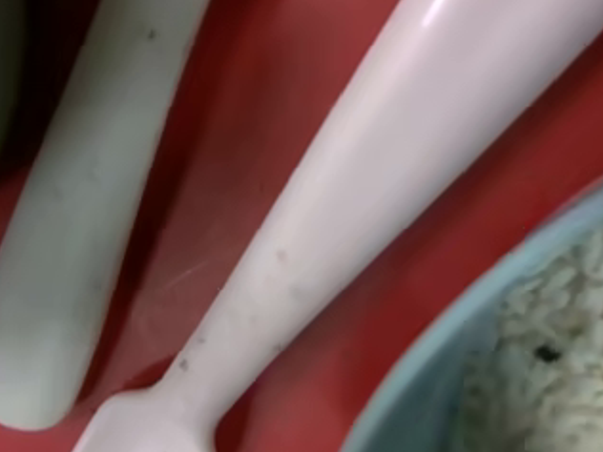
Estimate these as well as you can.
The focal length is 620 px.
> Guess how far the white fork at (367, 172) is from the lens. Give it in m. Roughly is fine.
0.09 metres
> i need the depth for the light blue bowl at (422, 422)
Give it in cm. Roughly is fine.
9 centimetres
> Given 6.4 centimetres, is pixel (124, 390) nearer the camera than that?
no
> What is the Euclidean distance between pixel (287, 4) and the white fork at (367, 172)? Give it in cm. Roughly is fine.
3 centimetres
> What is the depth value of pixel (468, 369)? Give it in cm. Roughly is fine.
9 centimetres
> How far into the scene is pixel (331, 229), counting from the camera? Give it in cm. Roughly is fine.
9 centimetres
